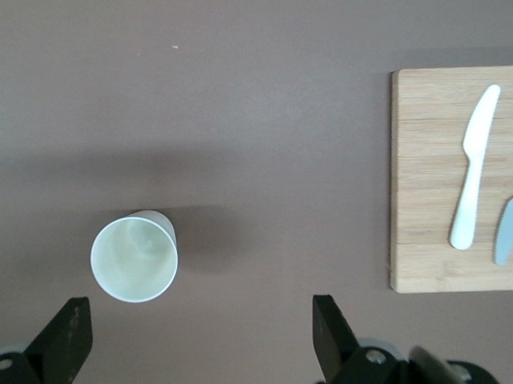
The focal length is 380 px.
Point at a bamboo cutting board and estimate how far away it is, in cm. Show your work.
Position in the image: (434, 100)
Opposite edges: (463, 68), (463, 290)
Size in pixels = 290 - 68 = 222 px
True size ≈ 23.6 cm
Depth = focal length * true size / size in pixels = 380 * 23.6 / 222 = 40.4 cm
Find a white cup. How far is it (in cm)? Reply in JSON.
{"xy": [133, 256], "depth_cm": 39.6}
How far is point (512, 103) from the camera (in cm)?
38.7
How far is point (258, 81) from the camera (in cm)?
39.6
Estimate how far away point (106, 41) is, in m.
0.391
